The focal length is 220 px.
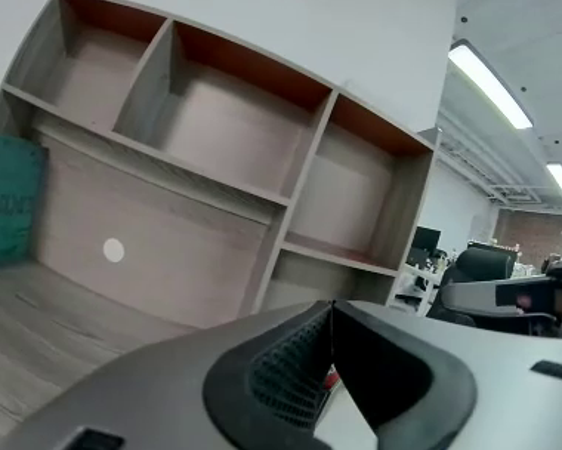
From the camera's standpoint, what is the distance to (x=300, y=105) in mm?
447

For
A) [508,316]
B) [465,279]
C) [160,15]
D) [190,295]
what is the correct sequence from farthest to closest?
1. [465,279]
2. [190,295]
3. [160,15]
4. [508,316]

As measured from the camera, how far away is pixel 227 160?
45.2cm

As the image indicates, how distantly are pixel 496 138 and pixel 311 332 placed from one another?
3.621 metres

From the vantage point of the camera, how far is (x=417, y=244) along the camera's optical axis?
9.269 ft

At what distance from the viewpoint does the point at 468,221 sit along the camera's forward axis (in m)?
3.591

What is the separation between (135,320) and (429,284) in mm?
2921

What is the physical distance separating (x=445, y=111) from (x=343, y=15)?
8.409ft

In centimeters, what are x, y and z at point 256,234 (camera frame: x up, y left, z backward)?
(-2.1, 5.2, -48.6)

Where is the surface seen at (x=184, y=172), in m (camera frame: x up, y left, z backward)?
(0.099, 0.193, -0.429)

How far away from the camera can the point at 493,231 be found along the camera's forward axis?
3721mm

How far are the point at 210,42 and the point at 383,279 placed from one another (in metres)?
0.569

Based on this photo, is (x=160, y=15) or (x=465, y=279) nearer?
(x=160, y=15)

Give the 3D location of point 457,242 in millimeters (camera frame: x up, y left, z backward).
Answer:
(-448, -3509, -3637)

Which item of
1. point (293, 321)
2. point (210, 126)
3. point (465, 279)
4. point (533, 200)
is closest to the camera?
point (293, 321)

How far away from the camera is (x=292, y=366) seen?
8.0 cm

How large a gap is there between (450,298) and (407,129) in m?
0.330

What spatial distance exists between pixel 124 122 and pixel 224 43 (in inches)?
8.15

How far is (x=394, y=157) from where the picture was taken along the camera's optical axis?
1.651 feet

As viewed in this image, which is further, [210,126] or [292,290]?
[292,290]

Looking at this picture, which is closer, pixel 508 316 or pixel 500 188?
pixel 508 316

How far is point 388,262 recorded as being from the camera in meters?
0.443

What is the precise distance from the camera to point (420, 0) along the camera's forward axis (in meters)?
0.426
